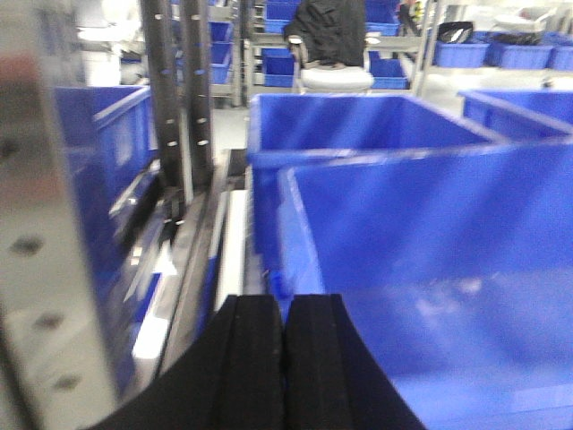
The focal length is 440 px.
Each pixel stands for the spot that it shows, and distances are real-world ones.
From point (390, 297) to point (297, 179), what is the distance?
0.188 metres

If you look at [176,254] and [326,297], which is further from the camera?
[176,254]

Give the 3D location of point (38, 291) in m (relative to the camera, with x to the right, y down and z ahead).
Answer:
(-0.124, 0.050, 0.235)

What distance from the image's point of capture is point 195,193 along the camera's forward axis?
87.4cm

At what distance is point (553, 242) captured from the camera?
56.3 centimetres

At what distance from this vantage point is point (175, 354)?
1.452ft

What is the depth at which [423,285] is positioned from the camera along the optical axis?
1.820 ft

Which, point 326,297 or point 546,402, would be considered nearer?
point 326,297

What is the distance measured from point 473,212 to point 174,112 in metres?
0.549

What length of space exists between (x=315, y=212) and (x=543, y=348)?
0.895 ft

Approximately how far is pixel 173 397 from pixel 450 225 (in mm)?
520

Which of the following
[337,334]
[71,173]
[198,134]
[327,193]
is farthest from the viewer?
[198,134]

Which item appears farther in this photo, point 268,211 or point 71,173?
point 268,211

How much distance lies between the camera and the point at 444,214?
53.5 centimetres

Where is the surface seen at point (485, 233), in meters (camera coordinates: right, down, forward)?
(0.259, 0.045, 0.554)

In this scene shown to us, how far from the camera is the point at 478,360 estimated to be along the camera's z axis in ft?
1.490

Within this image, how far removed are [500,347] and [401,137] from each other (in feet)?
1.673

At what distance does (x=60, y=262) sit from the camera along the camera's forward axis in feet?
0.760

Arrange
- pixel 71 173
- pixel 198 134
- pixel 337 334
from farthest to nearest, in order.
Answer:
1. pixel 198 134
2. pixel 71 173
3. pixel 337 334

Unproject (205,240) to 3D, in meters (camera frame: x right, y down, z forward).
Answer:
(-0.104, 0.065, 0.656)

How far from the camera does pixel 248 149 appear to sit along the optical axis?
0.607m

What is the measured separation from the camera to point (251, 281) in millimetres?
531

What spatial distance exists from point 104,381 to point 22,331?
0.063m
